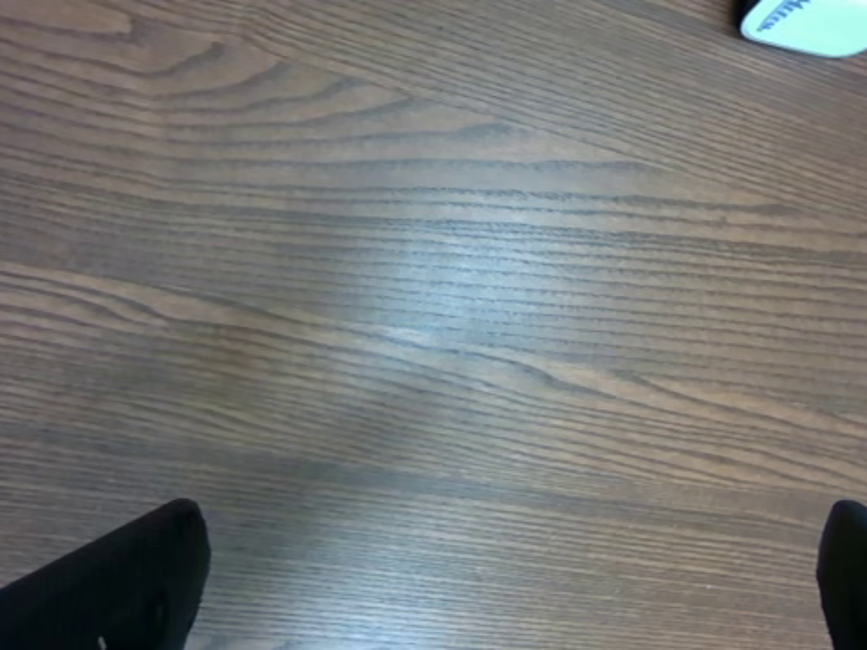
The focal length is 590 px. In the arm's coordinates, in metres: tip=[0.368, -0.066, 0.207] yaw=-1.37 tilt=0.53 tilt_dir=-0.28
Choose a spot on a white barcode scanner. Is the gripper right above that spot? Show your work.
White barcode scanner: at (828, 27)
Where the gripper would land: (391, 393)
Offset right in the image ≈ 0.237 m
Offset up in the image ≈ 0.206 m
Image right, in the arm's axes = (cos(yaw), sin(yaw)) = (cos(-1.37), sin(-1.37)) = (0.199, -0.980)
Image up, in the arm's axes = (-sin(yaw), cos(yaw)) = (0.980, 0.199)
Move = offset right * image right + offset up * image up = 0.237 * (0.199, -0.980) + 0.206 * (0.980, 0.199) = (0.249, -0.191) m
Goal = tip + move = (0.368, -0.066) + (0.249, -0.191) = (0.617, -0.257) m
Distance to move = sqrt(0.249^2 + (-0.191)^2) = 0.314 m
Lined up (within 0.02 m)? 0.314 >= 0.02, so no
